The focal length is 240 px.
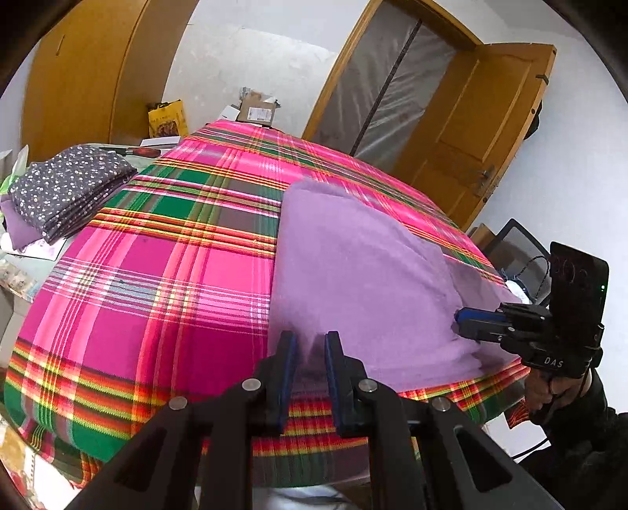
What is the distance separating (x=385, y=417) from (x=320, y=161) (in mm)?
536

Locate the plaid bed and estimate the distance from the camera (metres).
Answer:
(156, 255), 0.147 metres

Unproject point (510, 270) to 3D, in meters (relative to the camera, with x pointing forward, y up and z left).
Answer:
(0.818, 0.023, -0.896)

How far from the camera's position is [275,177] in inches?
12.84

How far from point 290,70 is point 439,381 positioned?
153.5 centimetres

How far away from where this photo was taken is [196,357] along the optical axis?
0.112 metres

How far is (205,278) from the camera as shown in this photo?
152 mm

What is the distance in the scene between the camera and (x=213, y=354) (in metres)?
0.118

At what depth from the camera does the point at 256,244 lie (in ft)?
0.655

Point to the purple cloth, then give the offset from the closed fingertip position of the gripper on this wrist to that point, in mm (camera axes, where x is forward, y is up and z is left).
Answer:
[353, 267], offset (50, 41, -32)

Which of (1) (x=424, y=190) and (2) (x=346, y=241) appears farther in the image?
(1) (x=424, y=190)

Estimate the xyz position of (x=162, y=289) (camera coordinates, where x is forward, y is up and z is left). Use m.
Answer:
(0.131, -0.009, 0.094)

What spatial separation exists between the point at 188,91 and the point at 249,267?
1508mm

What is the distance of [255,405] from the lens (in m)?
0.070

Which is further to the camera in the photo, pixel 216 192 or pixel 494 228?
pixel 494 228

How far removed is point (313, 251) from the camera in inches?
6.94

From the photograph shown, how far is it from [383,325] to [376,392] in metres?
0.086

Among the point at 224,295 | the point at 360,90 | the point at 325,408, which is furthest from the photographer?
the point at 360,90

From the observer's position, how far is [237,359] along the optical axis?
0.122 metres
